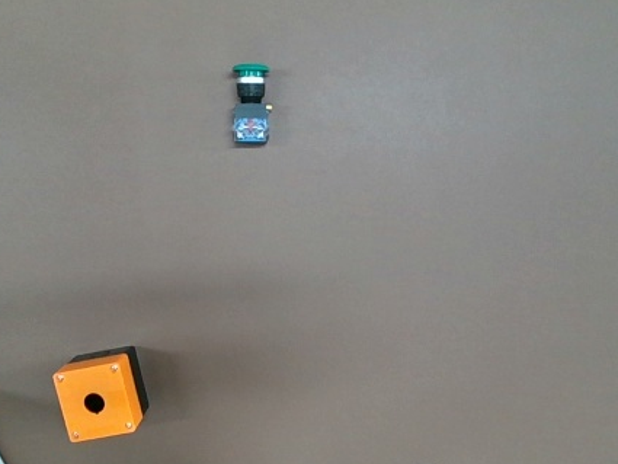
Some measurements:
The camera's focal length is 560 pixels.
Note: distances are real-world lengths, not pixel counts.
[INFO] the point at column 19, row 138 to the point at column 192, row 96 straight line: 0.194 m
[INFO] the point at column 19, row 138 distance to camera: 0.602 m
[INFO] the point at column 586, row 8 observed depth: 0.604 m
[INFO] viewer distance to the point at column 115, row 291: 0.620 m
[INFO] the point at column 156, row 178 range from camera: 0.610 m
[INFO] depth to the point at column 604, row 138: 0.618 m
